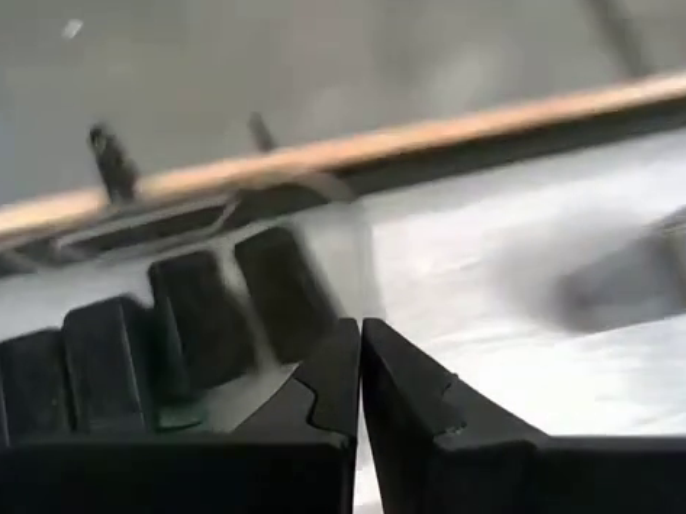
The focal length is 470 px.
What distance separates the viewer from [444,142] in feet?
1.024

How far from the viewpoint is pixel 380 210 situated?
31.3cm

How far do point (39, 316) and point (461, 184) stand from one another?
0.282 meters

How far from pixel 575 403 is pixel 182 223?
26.5 centimetres

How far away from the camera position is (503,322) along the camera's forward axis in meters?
0.299

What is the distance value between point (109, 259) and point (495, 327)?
0.804 ft

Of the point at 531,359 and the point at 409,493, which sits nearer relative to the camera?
the point at 409,493

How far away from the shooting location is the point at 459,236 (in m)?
0.313

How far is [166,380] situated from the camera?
19.5 cm

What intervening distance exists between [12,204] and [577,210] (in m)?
0.371

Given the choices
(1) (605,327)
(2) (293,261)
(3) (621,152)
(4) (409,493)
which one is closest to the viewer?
(4) (409,493)

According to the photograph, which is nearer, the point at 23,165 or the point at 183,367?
the point at 183,367

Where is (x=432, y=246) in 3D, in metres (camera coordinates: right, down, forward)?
(0.058, -0.007, 0.309)

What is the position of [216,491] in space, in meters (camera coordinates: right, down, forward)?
(-0.009, 0.017, 0.034)

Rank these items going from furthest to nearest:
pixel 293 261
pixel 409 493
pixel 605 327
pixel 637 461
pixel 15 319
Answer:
1. pixel 605 327
2. pixel 15 319
3. pixel 293 261
4. pixel 409 493
5. pixel 637 461

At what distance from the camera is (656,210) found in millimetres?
330

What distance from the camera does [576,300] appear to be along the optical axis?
0.307 metres

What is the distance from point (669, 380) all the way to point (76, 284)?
37.2cm

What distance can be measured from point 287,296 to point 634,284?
198 millimetres

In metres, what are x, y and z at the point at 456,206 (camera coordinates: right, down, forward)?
(0.075, -0.034, 0.318)

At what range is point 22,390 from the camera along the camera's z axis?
0.180 meters

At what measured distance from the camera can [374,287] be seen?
298 millimetres

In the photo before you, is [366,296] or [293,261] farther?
[366,296]
